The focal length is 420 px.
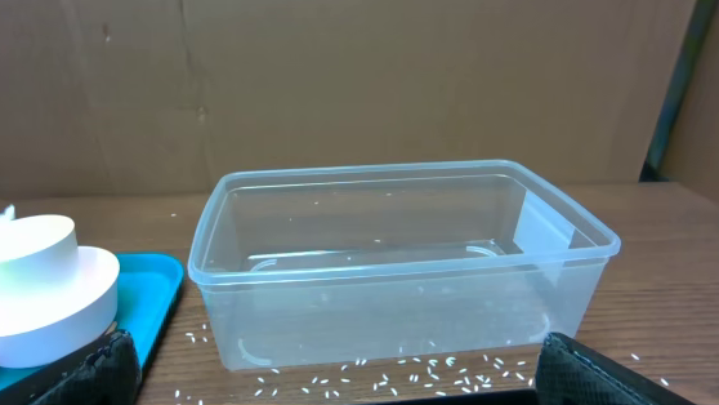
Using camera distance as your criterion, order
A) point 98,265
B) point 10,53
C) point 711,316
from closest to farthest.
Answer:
point 98,265 < point 711,316 < point 10,53

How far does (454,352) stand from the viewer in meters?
0.347

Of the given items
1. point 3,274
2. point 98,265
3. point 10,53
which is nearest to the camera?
point 3,274

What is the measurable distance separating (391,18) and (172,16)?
0.918 ft

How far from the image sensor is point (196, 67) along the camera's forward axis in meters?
0.545

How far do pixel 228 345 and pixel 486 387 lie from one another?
0.195 metres

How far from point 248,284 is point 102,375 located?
0.199 meters

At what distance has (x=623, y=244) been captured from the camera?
0.510m

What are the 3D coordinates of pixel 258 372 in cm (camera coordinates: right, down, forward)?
(-7.9, 13.2, 32.2)

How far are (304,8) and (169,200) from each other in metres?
0.332

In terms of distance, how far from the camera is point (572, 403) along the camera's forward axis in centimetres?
8.4

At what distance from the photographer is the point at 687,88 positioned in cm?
65.9

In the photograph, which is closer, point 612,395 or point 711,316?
point 612,395

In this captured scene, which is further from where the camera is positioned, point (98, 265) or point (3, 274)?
point (98, 265)

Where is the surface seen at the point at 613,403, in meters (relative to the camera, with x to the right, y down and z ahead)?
(0.043, 0.034, 0.072)

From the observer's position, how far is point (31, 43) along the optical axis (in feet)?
1.675

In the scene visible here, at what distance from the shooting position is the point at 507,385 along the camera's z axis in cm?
31.9

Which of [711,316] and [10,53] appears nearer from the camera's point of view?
[711,316]

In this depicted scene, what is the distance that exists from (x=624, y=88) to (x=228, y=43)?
55.8cm

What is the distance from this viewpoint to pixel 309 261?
463 millimetres

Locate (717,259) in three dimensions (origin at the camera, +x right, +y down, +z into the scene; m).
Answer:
(0.396, 0.064, 0.485)

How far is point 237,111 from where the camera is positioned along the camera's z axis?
0.578 meters

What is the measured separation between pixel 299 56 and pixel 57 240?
36.4 cm
